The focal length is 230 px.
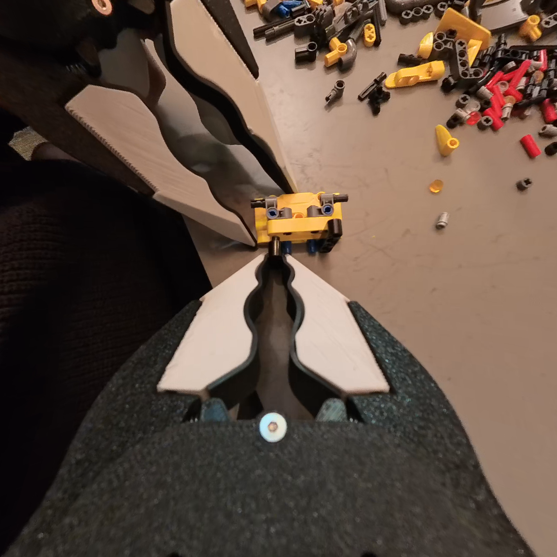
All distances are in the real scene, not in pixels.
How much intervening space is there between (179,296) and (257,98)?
0.434ft

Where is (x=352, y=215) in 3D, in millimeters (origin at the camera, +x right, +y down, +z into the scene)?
(50, -43, 160)

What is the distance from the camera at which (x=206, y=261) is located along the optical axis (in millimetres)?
159

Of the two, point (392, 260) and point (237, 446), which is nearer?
point (237, 446)

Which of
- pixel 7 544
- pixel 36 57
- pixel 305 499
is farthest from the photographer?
pixel 7 544

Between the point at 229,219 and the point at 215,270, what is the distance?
0.041m

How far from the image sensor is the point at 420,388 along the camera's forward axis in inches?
2.52

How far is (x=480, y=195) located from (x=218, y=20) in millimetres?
182

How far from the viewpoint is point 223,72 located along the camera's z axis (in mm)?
110

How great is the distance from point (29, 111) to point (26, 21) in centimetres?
2.6

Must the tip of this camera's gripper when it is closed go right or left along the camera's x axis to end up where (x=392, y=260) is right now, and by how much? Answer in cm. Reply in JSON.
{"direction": "right", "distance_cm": 7.5}

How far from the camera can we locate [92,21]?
0.085 meters

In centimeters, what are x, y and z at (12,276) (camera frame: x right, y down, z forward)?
(-14.3, -0.1, 12.5)

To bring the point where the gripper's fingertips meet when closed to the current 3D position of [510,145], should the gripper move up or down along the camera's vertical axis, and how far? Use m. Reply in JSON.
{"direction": "up", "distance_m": 0.078}

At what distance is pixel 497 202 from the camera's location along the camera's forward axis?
0.157 metres

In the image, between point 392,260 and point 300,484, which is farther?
point 392,260

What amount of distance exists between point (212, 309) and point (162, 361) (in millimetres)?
26

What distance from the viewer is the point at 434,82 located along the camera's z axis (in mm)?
171

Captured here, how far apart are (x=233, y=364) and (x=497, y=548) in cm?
6.1

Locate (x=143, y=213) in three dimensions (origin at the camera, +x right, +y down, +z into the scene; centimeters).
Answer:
(-10.1, -4.8, 17.5)

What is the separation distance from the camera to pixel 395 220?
0.158 meters

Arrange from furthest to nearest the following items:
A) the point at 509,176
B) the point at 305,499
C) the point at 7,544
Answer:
the point at 509,176
the point at 7,544
the point at 305,499

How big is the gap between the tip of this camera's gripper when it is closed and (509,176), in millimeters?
166

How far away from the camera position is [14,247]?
0.432ft

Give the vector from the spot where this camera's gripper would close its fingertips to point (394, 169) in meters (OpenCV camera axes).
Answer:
(0.081, -0.061, 0.010)

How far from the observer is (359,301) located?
5.96 inches
